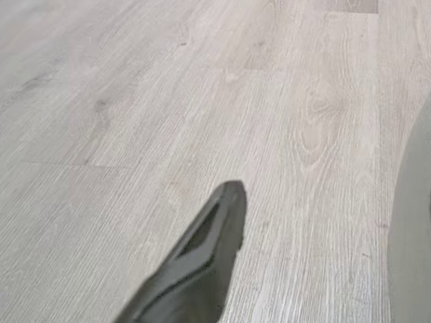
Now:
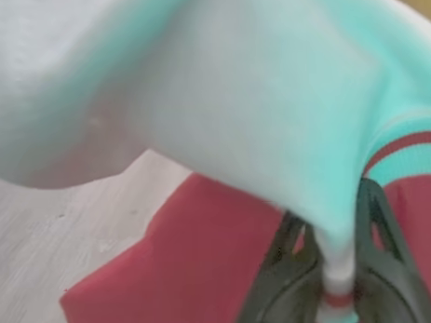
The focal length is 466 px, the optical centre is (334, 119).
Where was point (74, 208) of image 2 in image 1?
[195, 38]
